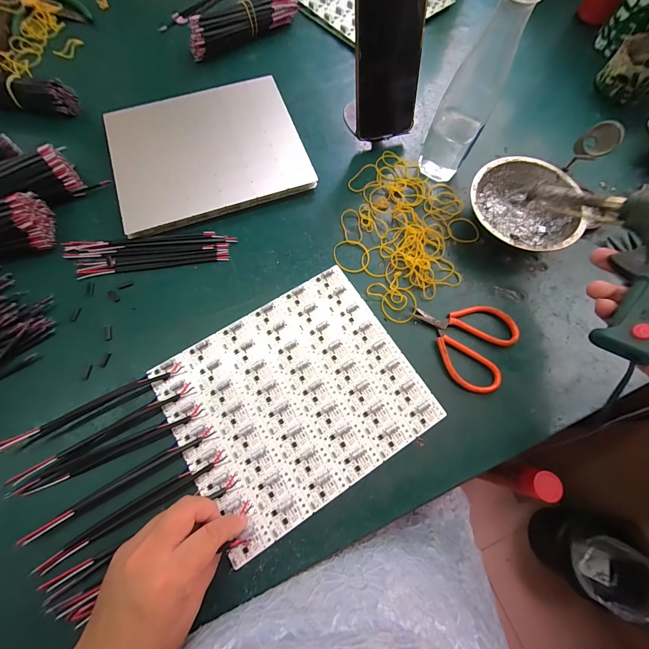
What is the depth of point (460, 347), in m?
0.319
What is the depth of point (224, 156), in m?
0.383
